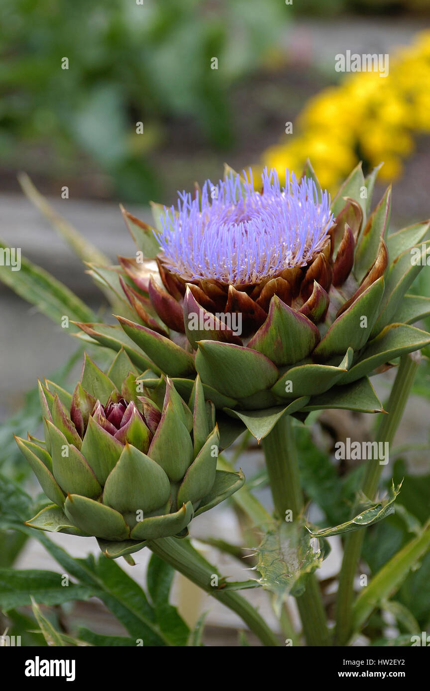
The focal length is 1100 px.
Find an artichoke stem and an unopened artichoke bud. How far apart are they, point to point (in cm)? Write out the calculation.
Artichoke stem: at (370, 492), depth ≈ 48.6 cm
Unopened artichoke bud: at (124, 461), depth ≈ 40.2 cm
Difference in the image plane ≈ 10.4 cm
Depth difference = 48.6 - 40.2 = 8.4 cm
Total distance = √(difference in the image plane² + depth difference²) = √(10.4² + 8.4²) = 13.4 cm
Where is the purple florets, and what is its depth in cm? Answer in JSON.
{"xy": [245, 228], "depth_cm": 47.1}
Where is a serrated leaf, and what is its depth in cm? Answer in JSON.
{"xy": [287, 559], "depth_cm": 44.6}
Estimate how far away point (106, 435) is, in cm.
40.7
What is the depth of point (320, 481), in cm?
54.9
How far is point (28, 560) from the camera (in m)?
0.68
